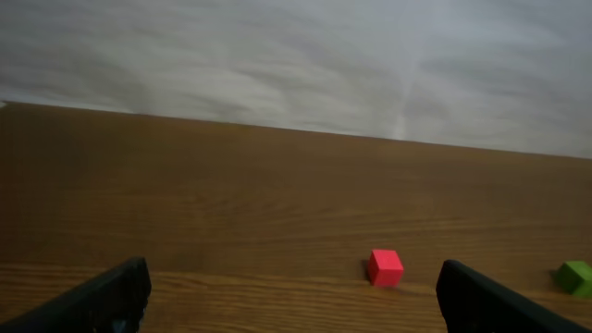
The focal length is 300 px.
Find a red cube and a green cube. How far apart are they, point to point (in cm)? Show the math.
Red cube: at (385, 266), depth: about 30.4 cm
Green cube: at (574, 273), depth: about 33.2 cm
Gap in the image plane: about 22.2 cm
Depth gap = 33.2 - 30.4 = 2.8 cm
Straight-line distance = sqrt(gap in the image plane^2 + depth gap^2) = sqrt(22.2^2 + 2.8^2) = 22.4 cm
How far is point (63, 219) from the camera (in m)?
0.35
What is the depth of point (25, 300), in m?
0.26
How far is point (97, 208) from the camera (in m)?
0.37
